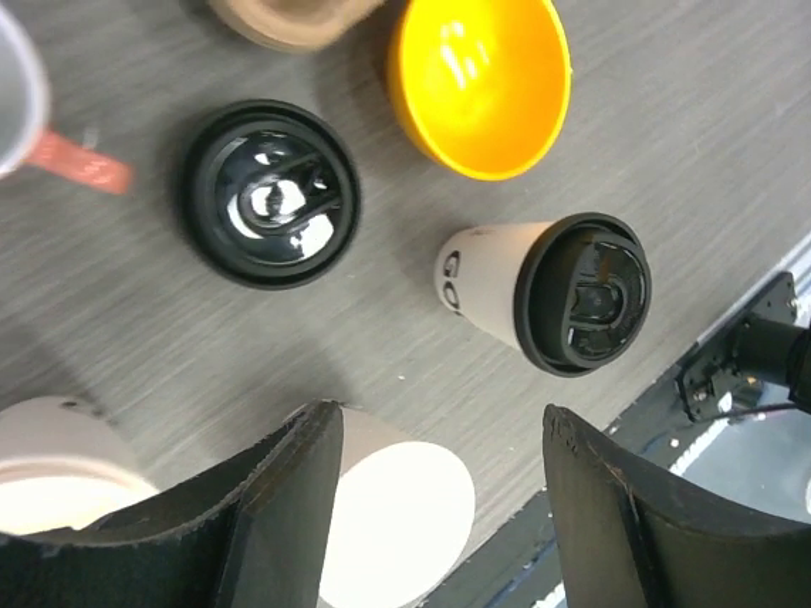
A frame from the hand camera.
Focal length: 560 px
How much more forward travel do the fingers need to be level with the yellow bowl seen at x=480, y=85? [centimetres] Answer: Still 25.2 centimetres.
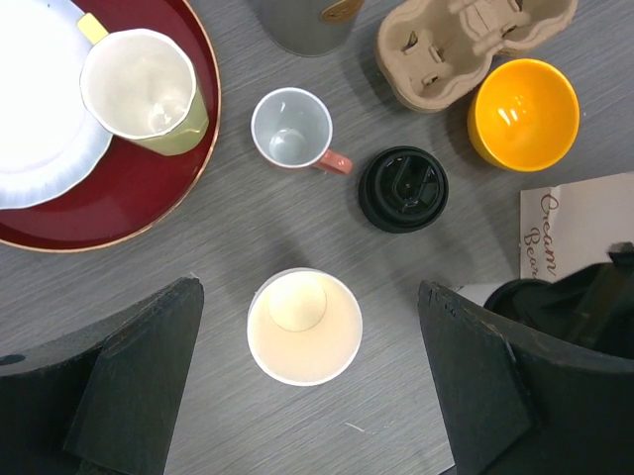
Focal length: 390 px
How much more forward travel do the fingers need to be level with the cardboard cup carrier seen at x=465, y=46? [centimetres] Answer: Still 31.8 centimetres.
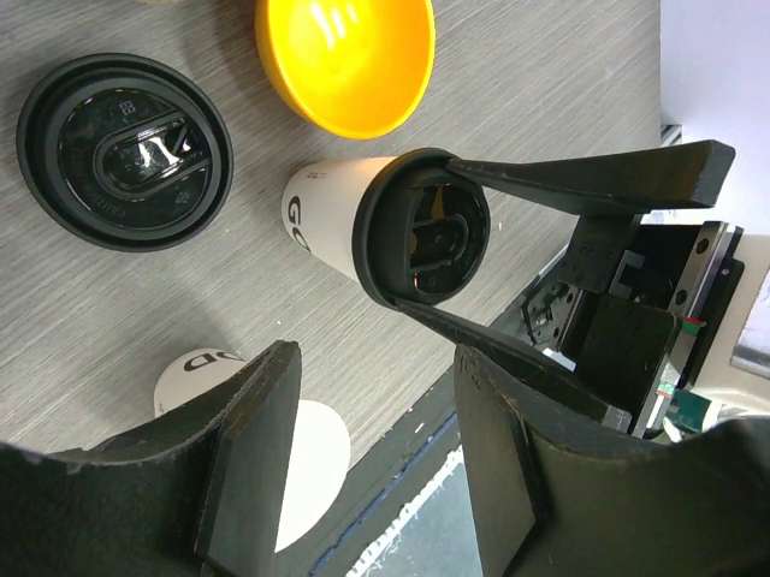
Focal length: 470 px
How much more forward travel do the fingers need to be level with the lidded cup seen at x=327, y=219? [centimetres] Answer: Still 11.5 centimetres.
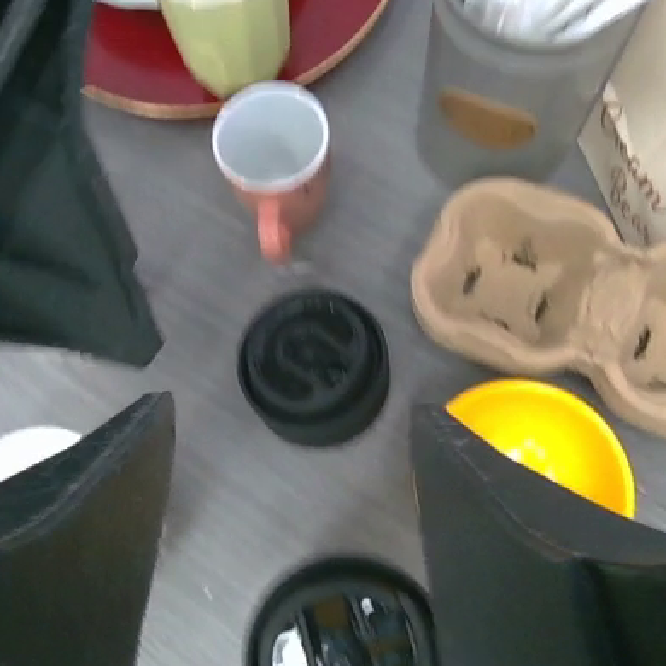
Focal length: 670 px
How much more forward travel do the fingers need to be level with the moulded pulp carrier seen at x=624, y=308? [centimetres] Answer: Still 16.8 centimetres.
